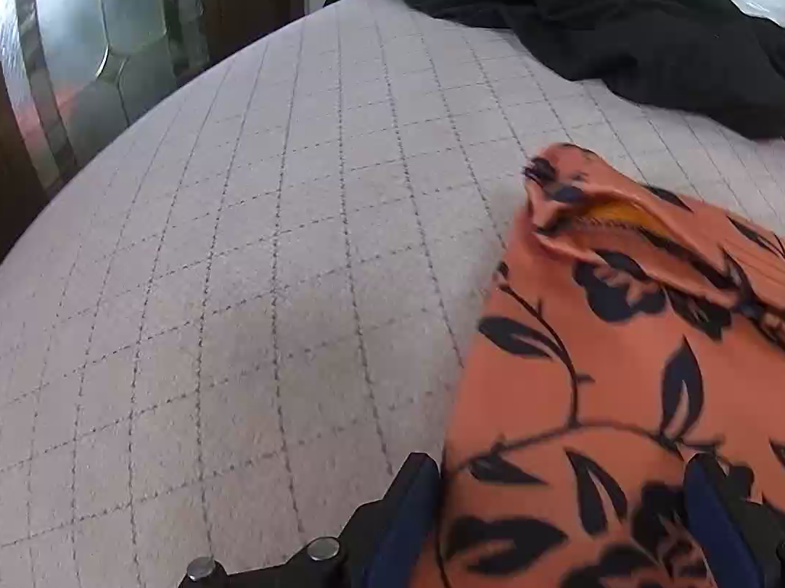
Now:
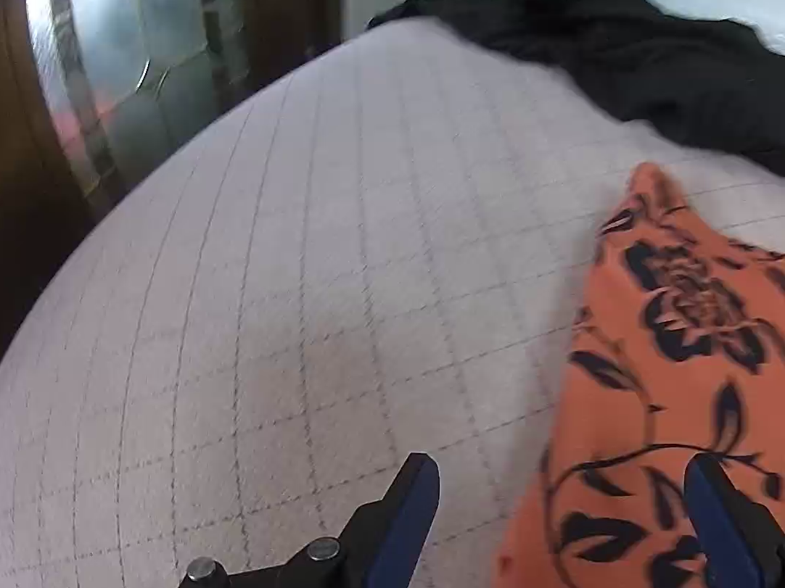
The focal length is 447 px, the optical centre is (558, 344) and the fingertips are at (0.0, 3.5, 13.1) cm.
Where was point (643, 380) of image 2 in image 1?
[568, 345]
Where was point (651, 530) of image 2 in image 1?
[571, 534]
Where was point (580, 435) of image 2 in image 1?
[484, 413]
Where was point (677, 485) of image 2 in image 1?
[612, 475]
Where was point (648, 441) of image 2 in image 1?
[573, 420]
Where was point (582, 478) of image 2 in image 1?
[481, 466]
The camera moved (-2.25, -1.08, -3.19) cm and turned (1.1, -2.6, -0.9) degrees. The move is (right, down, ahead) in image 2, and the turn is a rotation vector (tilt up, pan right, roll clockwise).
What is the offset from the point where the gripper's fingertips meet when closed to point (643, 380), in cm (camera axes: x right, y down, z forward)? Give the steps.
Match in image 1: (568, 345)
Lens distortion: small
With the camera's turn undone = (568, 345) rotated by (-1.1, 2.6, 0.9) degrees = (588, 354)
Disparity in x = 588 - 643 = -55 px
Pixels from centre = 588 - 558 = 30 px
Depth = (focal length · move right - pixels from centre · move ahead) / disparity = (447 · (-2.25) - 30 · (-3.19)) / (-55) = (-1005.75 - (-95.7)) / (-55) = -910.05 / (-55) = 16.5 cm
Right of the camera = (x - centre x) · depth / focal length = (643 - 558) · 16.5 / 447 = 3.1 cm
Down from the camera = (y - centre y) · depth / focal length = (380 - 344) · 16.5 / 447 = 1.3 cm
Offset = (right, down, depth) - fingertips = (3.1, 1.3, 16.5) - (0.0, 3.5, 13.1) = (3.1, -2.2, 3.4) cm
Between the fingers? no
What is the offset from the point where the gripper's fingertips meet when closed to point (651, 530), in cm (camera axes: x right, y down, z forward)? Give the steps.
Match in image 1: (571, 534)
Lens distortion: too large to triangulate
Estimated depth ≈ 13.6 cm
Right of the camera ≈ 3.1 cm
Down from the camera ≈ 6.1 cm
Offset = (right, down, depth) - fingertips = (3.1, 6.1, 13.6) - (0.0, 3.5, 13.1) = (3.1, 2.6, 0.5) cm
Between the fingers? no
